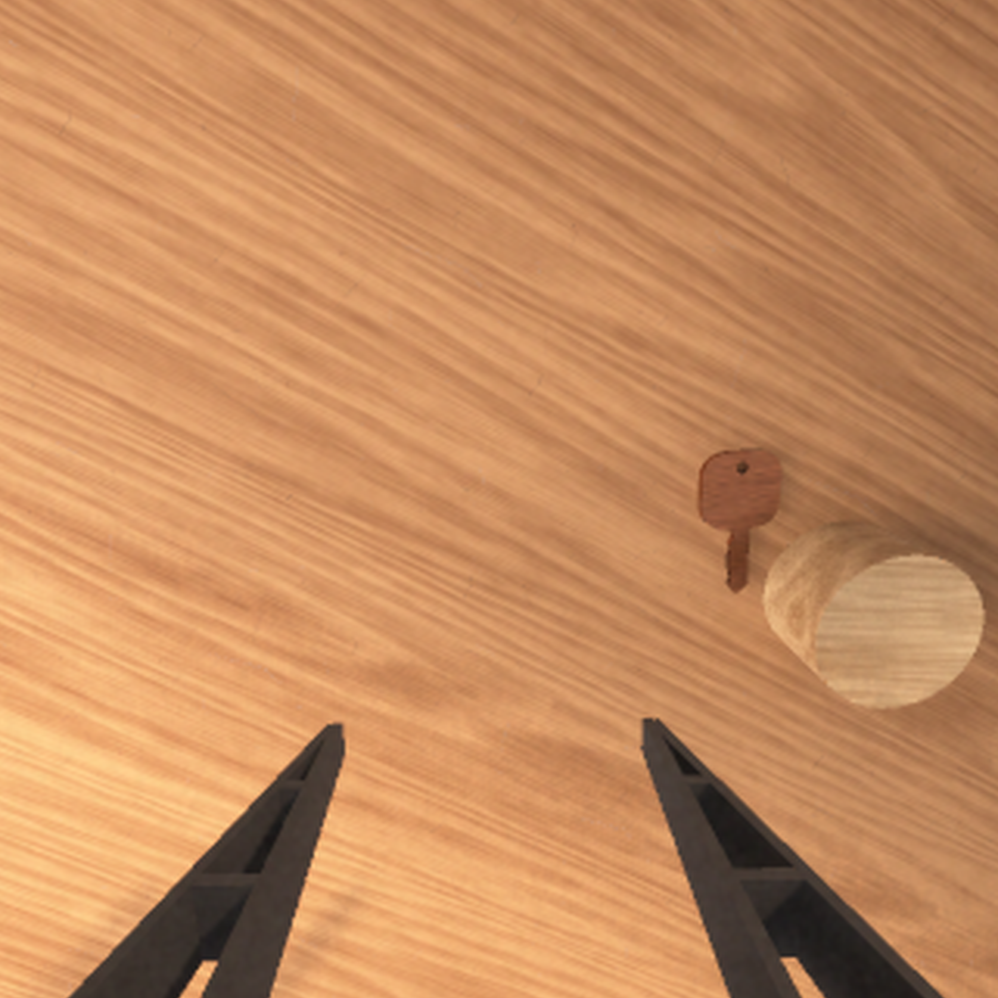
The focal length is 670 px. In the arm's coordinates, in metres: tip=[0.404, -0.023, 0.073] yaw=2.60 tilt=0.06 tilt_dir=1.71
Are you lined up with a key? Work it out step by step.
Key: at (738, 502)
Where the gripper would land: (483, 620)
Offset right in the image ≈ 0.085 m
Offset up in the image ≈ 0.042 m
Image right, in the arm's axes = (cos(yaw), sin(yaw)) = (cos(2.60), sin(2.60)) = (-0.857, 0.516)
Image up, in the arm's axes = (-sin(yaw), cos(yaw)) = (-0.516, -0.857)
Move = offset right × image right + offset up × image up = 0.085 × (-0.857, 0.516) + 0.042 × (-0.516, -0.857) = (-0.095, 0.008) m
Target = tip + move = (0.404, -0.023) + (-0.095, 0.008) = (0.309, -0.015) m
Length of the move = √((-0.095)² + 0.008²) = 0.095 m
Lined up (within 0.02 m)? 0.095 ≥ 0.02, so no
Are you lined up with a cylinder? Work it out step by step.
Cylinder: at (872, 614)
Where the gripper would land: (483, 620)
Offset right in the image ≈ 0.114 m
Offset up in the image ≈ 0.015 m
Image right, in the arm's axes = (cos(yaw), sin(yaw)) = (cos(2.60), sin(2.60)) = (-0.857, 0.516)
Image up, in the arm's axes = (-sin(yaw), cos(yaw)) = (-0.516, -0.857)
Move = offset right × image right + offset up × image up = 0.114 × (-0.857, 0.516) + 0.015 × (-0.516, -0.857) = (-0.105, 0.046) m
Target = tip + move = (0.404, -0.023) + (-0.105, 0.046) = (0.299, 0.023) m
Length of the move = √((-0.105)² + 0.046²) = 0.115 m
Lined up (within 0.02 m)? 0.115 ≥ 0.02, so no
